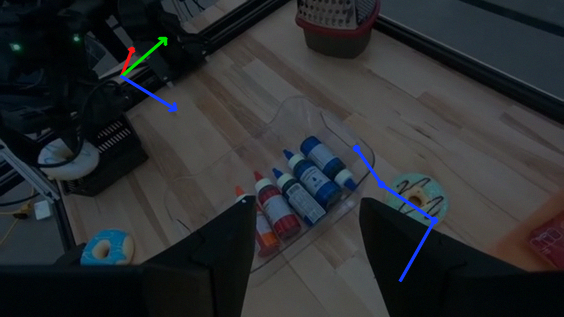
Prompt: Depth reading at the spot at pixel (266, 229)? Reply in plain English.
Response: It's 412 mm away.

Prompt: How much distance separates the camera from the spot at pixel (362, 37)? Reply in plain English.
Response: Roughly 559 mm from the viewpoint.

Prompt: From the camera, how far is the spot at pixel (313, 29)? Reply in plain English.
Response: Roughly 557 mm from the viewpoint.

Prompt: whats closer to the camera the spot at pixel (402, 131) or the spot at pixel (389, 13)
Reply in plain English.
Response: The spot at pixel (402, 131) is closer.

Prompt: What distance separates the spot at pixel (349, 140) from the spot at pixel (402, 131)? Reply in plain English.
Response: Roughly 147 mm.

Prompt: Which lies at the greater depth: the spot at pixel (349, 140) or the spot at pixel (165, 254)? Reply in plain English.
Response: It's the spot at pixel (349, 140).

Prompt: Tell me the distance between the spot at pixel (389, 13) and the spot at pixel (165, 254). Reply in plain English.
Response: roughly 2506 mm

